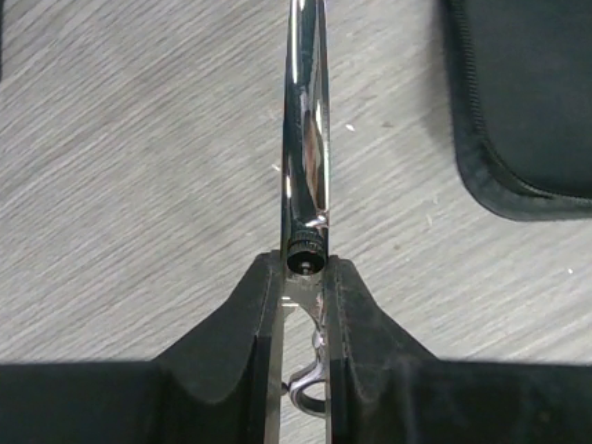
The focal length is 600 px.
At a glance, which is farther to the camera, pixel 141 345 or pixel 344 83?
pixel 141 345

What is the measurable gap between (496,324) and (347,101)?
132 millimetres

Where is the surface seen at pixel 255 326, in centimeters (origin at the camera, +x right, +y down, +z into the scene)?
(-0.6, 1.6, 9.5)

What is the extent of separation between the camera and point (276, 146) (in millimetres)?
244

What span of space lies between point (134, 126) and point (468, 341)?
18.3 cm

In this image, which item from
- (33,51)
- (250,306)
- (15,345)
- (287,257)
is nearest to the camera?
(250,306)

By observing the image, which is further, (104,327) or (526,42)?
(104,327)

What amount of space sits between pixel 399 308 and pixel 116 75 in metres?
0.16

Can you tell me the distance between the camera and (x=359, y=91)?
0.769 ft

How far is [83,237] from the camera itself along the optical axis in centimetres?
26.0

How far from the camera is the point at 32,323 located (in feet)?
0.92

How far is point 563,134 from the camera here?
206mm

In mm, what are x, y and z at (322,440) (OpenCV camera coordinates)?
(14, 113, 313)

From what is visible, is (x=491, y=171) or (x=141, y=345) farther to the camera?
(x=141, y=345)

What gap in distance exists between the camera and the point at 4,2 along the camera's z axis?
0.22 m

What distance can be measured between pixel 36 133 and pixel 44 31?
0.04 meters

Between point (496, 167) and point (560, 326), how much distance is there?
123 millimetres

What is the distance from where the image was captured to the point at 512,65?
0.21 m

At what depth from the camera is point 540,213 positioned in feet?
0.68

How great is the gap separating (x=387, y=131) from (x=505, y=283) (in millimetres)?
94

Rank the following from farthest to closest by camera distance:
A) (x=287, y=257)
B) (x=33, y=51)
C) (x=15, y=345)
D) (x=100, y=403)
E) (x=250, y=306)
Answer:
1. (x=15, y=345)
2. (x=33, y=51)
3. (x=287, y=257)
4. (x=250, y=306)
5. (x=100, y=403)

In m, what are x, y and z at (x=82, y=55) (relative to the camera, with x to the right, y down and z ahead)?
(-0.082, -0.064, 0.227)

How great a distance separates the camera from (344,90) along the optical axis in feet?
0.77
